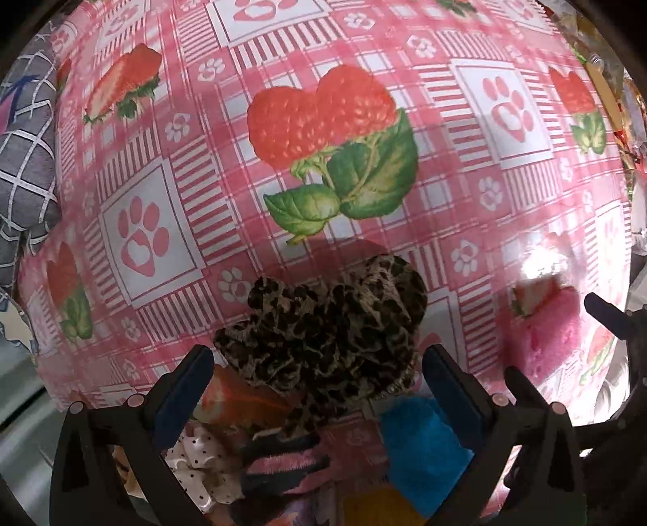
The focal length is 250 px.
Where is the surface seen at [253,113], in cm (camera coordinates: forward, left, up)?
(10.3, 3.3, 8.1)

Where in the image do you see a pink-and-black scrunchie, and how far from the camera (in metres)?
[283,461], 0.106 metres

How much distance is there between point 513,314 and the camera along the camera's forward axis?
122 mm

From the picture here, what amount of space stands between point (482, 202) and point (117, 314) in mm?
240

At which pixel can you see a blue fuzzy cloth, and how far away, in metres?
(421, 441), 0.102 metres

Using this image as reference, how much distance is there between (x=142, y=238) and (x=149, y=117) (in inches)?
3.00

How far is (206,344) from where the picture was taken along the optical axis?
0.13 metres

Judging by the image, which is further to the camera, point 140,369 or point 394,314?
point 140,369

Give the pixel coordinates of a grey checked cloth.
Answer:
(24,134)

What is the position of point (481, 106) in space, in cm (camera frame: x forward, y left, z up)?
(9.5, -9.4, 9.7)

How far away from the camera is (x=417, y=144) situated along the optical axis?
104mm

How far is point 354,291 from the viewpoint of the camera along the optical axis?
0.324 ft

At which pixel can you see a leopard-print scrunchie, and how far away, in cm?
(328, 332), 10.3 cm

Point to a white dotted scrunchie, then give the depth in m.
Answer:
(202, 461), 0.124 m

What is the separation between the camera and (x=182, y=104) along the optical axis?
10.1 centimetres

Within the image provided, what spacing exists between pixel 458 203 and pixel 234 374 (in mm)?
157

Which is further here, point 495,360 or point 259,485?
point 495,360

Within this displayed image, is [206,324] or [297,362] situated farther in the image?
[206,324]

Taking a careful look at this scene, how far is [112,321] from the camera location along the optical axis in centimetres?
13.2

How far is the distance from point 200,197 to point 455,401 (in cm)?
14.7

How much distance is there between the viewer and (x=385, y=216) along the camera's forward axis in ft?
0.37

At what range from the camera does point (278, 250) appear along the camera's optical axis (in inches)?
4.65
